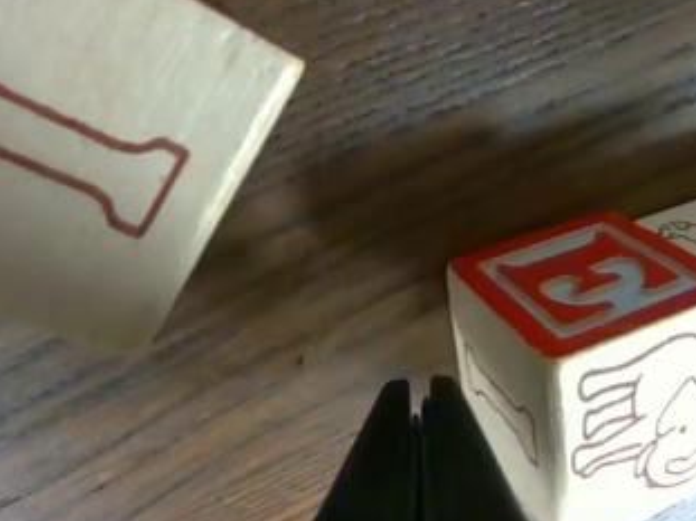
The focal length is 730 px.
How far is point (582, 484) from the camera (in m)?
0.092
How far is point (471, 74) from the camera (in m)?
0.103
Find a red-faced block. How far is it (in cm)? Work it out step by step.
Location: (596, 316)
Edges: (563, 225), (658, 510)
Span in pixels = sqrt((658 - 563)**2 + (510 - 225)**2) = 300 px
Actual span ~ 4.1 cm
Depth = focal length * actual span / span in pixels = 730 * 4.1 / 300 = 10.0 cm
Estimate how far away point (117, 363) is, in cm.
9.5
